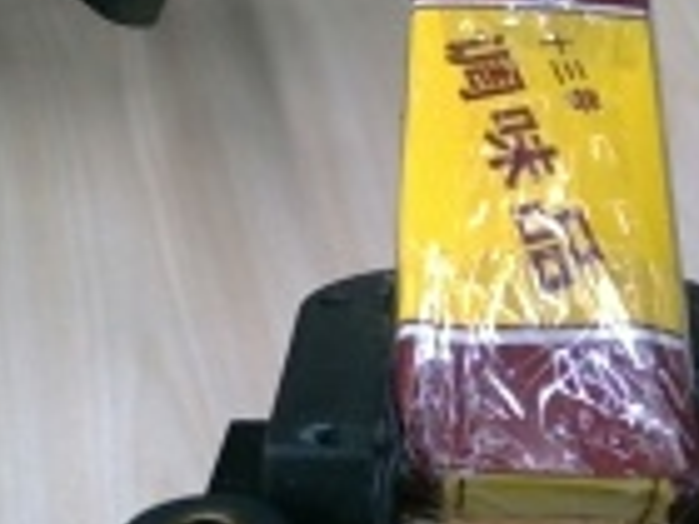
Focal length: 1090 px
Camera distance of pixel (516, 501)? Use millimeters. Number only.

77

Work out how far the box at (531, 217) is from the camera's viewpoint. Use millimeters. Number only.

86

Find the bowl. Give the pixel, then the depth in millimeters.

no bowl in view

